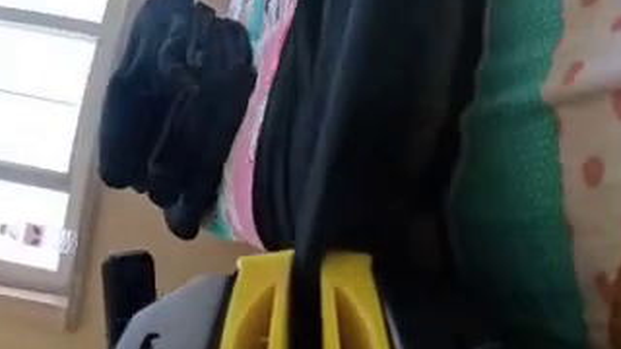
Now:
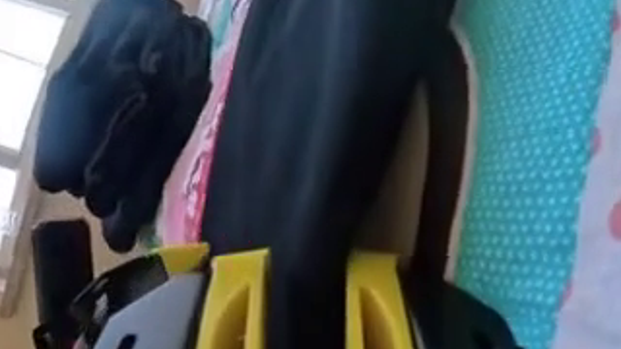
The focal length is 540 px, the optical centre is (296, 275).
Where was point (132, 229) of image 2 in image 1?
[196, 217]
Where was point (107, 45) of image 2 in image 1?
[154, 49]
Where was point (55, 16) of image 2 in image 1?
[85, 41]
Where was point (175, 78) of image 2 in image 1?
[220, 73]
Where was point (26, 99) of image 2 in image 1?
[67, 123]
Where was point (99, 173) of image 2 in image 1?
[161, 165]
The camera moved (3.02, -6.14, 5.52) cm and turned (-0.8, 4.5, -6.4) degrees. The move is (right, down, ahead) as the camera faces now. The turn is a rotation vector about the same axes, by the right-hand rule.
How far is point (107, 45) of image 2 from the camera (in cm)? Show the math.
In image 1: (154, 49)
Lens distortion: too large to triangulate
Depth ≈ 73.8 cm
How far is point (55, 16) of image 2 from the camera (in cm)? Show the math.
In image 1: (85, 41)
Lens distortion: too large to triangulate
Depth ≈ 154.8 cm
